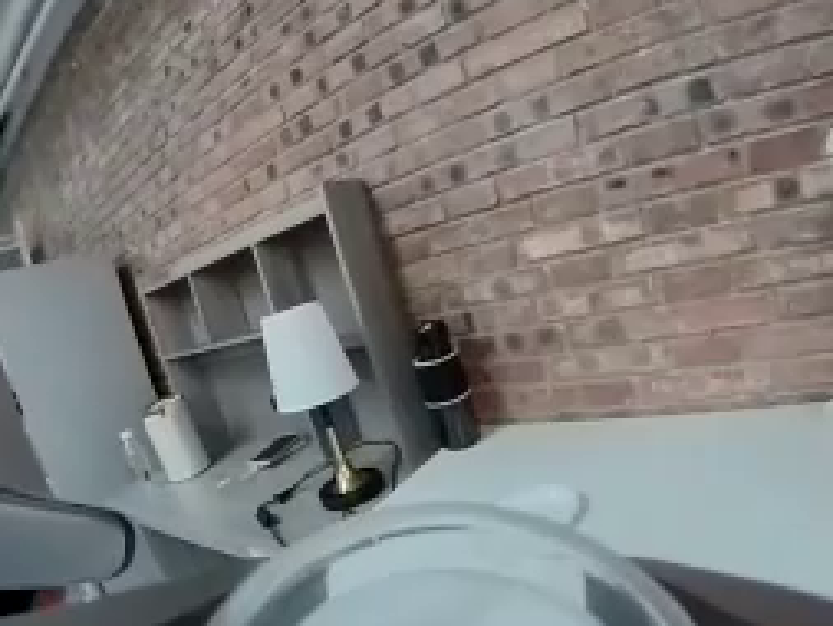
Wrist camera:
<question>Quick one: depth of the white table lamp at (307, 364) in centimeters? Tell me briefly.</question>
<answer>Somewhere near 84.8cm.</answer>
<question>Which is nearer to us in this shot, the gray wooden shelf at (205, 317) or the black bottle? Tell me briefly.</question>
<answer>It looks like the black bottle is nearer.</answer>
